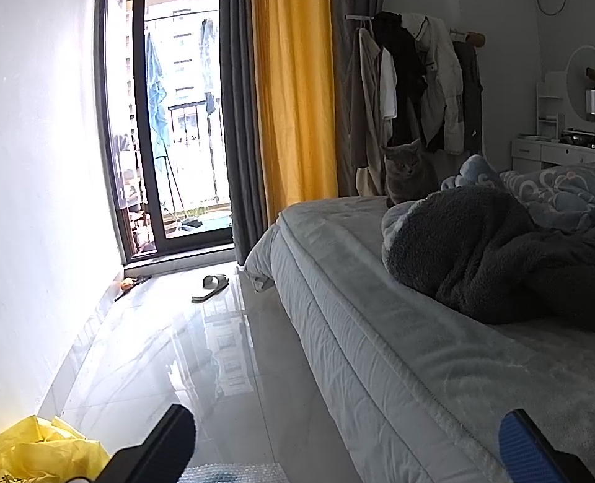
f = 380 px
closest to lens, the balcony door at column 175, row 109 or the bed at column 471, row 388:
the bed
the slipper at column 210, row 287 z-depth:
1.84 metres
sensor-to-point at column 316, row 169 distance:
2.07 metres
